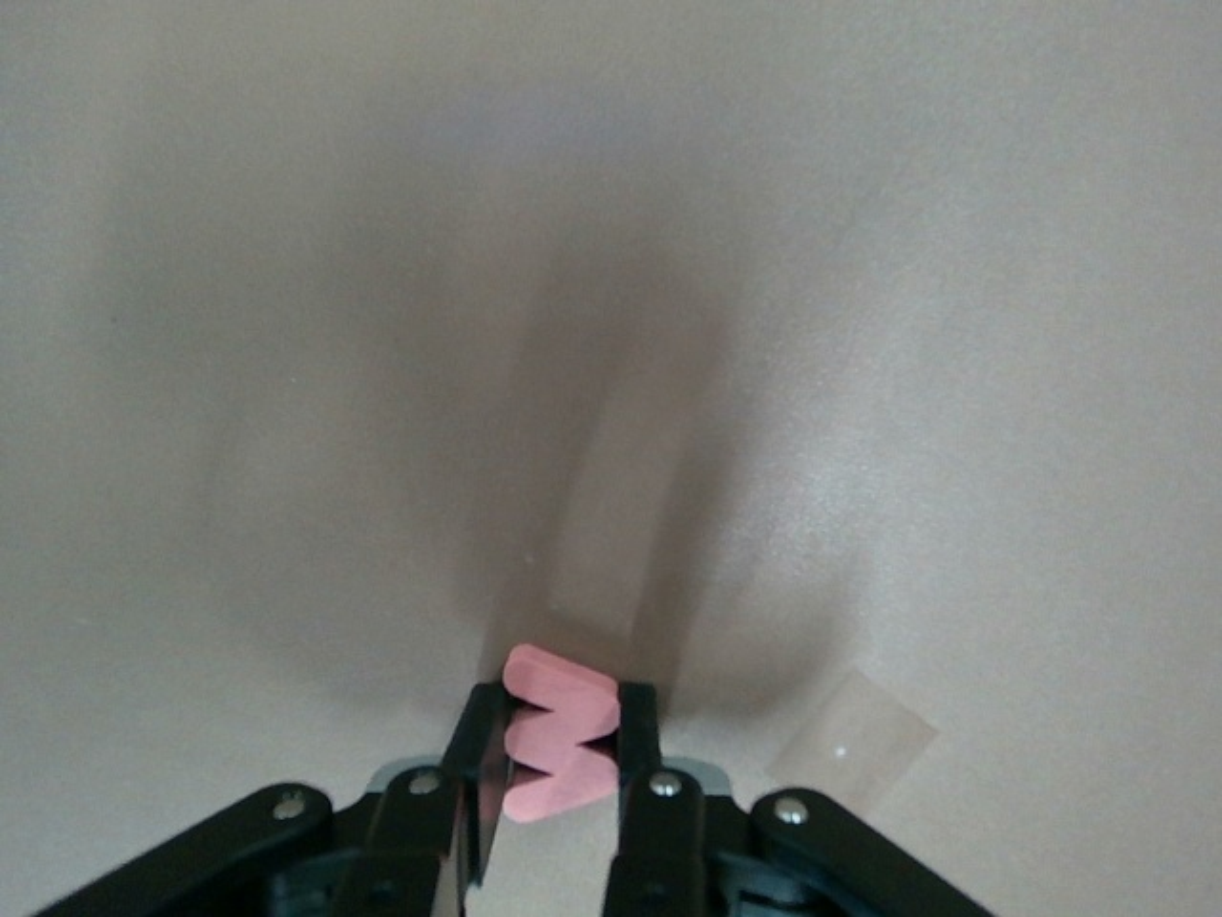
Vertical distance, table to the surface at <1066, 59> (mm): 0
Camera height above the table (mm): 150
